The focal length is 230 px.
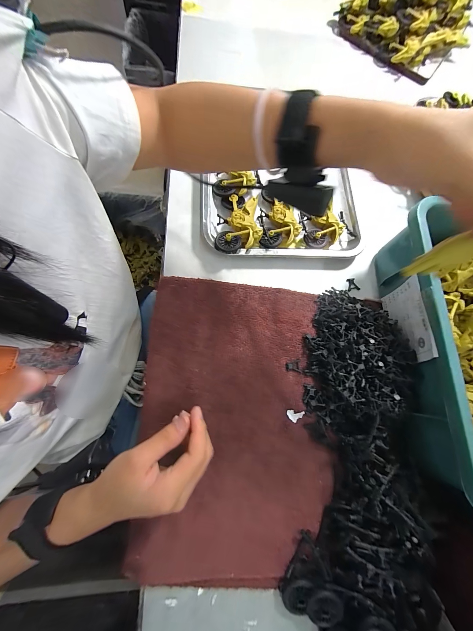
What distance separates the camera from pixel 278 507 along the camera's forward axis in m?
0.268

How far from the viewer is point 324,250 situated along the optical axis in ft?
1.143

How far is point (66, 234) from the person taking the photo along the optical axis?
19.2 cm

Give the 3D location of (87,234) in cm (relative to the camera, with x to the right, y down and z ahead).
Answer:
(-14.5, -7.9, 22.2)

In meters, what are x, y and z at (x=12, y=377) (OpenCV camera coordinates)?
(-0.181, 0.050, 0.183)

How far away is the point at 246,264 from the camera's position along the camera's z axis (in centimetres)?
35.4

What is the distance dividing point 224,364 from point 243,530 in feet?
0.611

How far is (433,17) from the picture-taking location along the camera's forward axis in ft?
1.570

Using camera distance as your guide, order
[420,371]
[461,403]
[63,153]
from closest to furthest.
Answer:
[63,153]
[461,403]
[420,371]

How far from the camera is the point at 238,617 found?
243 mm

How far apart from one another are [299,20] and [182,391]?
3.033 feet

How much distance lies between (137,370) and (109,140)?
0.326 m

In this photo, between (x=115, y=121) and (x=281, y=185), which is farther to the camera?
(x=281, y=185)

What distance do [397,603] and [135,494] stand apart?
30.6 centimetres

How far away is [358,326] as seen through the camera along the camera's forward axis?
12.23 inches

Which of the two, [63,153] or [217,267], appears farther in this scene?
[217,267]

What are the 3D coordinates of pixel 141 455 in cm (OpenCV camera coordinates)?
(-8.5, 12.6, 20.4)

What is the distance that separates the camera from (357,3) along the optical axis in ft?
1.616

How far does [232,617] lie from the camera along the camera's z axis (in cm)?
24.2

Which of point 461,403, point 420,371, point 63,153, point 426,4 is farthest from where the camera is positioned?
point 426,4

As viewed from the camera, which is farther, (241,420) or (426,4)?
(426,4)

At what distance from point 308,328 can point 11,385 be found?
32.5 centimetres

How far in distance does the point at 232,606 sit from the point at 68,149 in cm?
46.5
